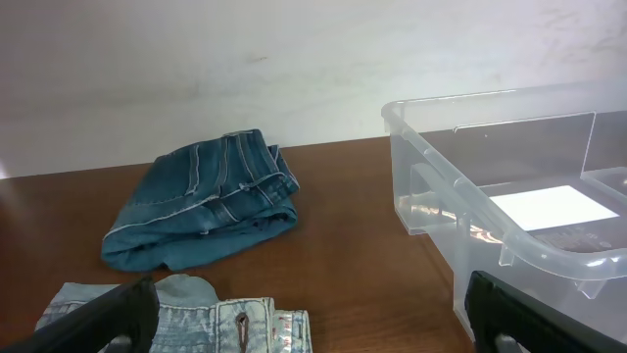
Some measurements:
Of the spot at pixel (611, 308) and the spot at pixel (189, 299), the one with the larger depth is the spot at pixel (189, 299).
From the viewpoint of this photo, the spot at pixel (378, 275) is 32.4 centimetres away.
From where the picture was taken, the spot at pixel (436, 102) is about 38.0 centimetres away.
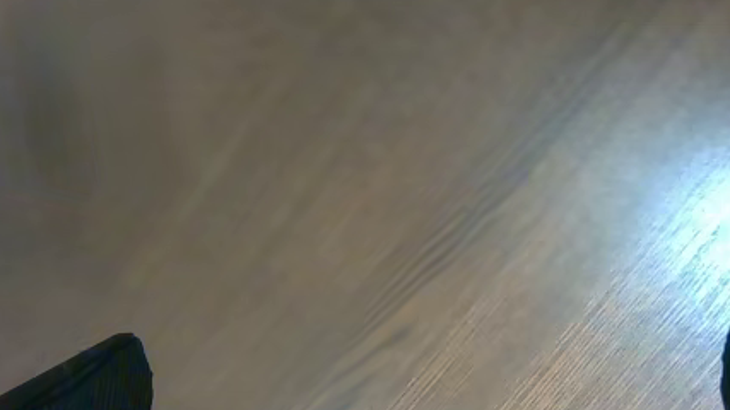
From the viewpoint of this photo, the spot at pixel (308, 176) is 30.3 centimetres away.
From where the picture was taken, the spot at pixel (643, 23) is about 27.5 centimetres away.
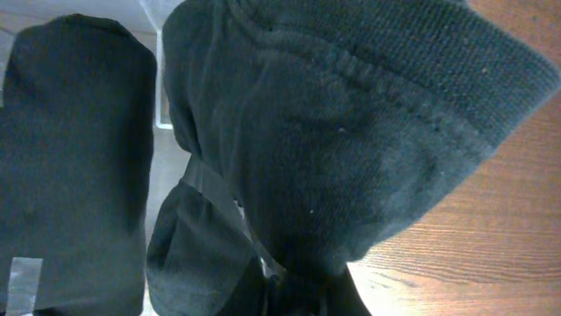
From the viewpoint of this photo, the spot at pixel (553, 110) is 34.2 centimetres away.
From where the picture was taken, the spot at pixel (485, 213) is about 32.9 centimetres away.
